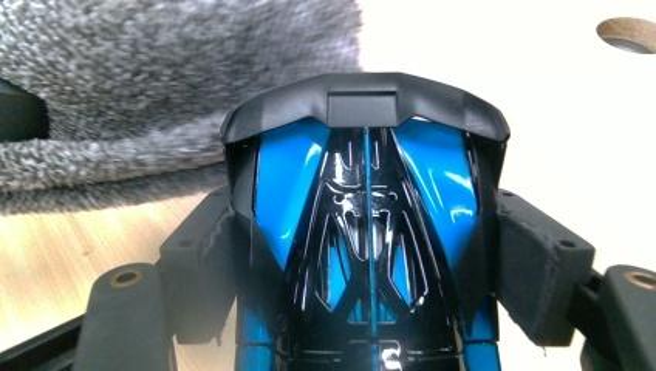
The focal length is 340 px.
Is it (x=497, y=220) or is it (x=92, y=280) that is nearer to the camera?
(x=497, y=220)

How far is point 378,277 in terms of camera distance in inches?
2.90

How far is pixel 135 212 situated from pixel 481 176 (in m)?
0.18

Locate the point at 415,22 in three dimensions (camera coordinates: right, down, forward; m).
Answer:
(0.074, -0.136, 0.280)

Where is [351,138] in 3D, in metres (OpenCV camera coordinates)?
(0.006, -0.011, 0.078)

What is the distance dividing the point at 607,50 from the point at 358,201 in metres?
0.27

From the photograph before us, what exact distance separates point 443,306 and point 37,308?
192mm

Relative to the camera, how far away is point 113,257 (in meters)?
0.18

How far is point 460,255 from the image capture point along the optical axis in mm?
73

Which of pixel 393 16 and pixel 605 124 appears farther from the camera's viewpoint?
pixel 393 16

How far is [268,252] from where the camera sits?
7.6 centimetres

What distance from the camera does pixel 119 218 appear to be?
189 mm

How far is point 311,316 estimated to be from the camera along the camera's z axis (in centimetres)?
7.4

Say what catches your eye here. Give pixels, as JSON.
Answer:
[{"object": "sock", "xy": [153, 76]}]

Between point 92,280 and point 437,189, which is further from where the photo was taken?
point 92,280

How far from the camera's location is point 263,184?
78 millimetres

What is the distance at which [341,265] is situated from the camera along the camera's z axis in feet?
0.25

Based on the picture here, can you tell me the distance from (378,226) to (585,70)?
0.24 metres
